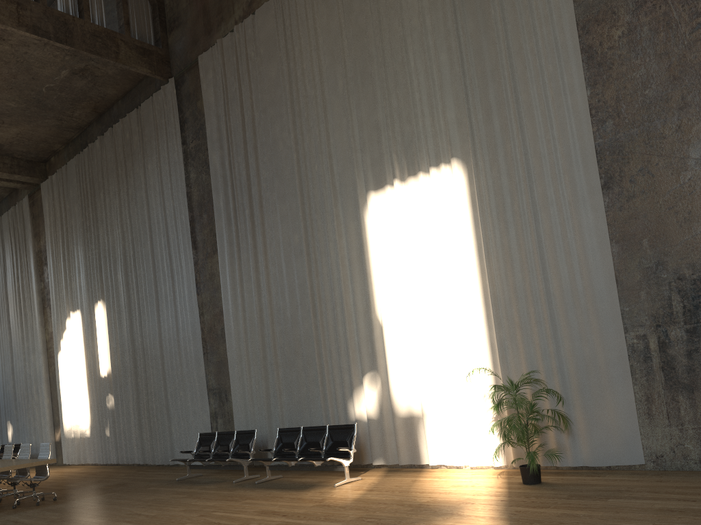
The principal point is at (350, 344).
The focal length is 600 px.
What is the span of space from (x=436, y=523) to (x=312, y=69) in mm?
8158

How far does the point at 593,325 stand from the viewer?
7333 millimetres

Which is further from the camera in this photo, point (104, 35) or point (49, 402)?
point (49, 402)

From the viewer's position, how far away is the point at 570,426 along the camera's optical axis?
7.55 meters

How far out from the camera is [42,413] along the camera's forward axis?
18.9 m

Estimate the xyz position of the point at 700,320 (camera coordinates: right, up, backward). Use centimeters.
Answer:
(389, 26, -668)

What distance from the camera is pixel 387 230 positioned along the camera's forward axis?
31.0ft

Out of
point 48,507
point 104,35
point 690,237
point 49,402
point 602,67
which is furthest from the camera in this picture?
point 49,402

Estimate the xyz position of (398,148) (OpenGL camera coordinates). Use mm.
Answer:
(744, 3012, -9276)

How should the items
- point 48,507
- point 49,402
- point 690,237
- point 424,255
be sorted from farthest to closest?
point 49,402 > point 48,507 > point 424,255 > point 690,237

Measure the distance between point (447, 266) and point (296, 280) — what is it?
10.6 feet

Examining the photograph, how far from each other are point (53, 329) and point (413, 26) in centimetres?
1422

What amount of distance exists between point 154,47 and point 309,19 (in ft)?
16.0

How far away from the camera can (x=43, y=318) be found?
62.6 feet

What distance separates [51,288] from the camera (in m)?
18.2

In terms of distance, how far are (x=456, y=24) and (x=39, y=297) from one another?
15805 millimetres

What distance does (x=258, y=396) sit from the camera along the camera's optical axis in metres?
11.7

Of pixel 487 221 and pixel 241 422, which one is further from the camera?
pixel 241 422

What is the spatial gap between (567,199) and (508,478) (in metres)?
3.59

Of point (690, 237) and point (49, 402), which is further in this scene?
point (49, 402)

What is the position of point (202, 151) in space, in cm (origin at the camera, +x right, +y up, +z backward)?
(-319, 416, -1300)

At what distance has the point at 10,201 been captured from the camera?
20.8 metres

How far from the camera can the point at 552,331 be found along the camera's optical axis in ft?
25.1
